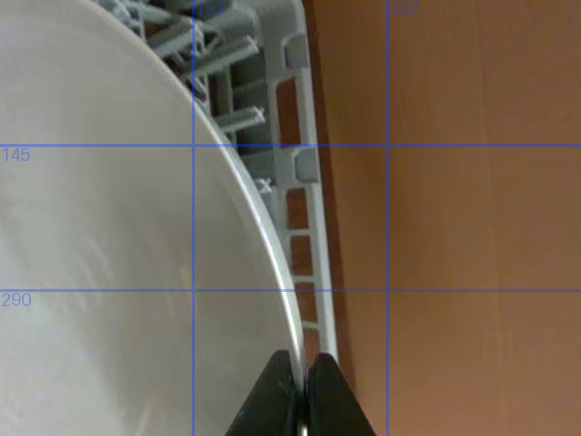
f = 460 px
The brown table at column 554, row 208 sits 15 in from the camera.
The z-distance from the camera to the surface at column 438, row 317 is 17 in.
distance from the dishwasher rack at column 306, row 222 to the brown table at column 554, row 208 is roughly 8 in
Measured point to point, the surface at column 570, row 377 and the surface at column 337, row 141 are 12 in apart.
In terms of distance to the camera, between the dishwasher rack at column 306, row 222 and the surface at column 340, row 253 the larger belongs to the surface at column 340, row 253.
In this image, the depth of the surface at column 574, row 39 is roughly 14 in.
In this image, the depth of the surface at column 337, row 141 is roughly 18 in.
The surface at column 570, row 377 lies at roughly 15 in from the camera.
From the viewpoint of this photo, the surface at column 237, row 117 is 14 in away.
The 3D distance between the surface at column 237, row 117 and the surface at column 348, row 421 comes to 12 in.
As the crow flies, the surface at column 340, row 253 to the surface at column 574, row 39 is 11 in.
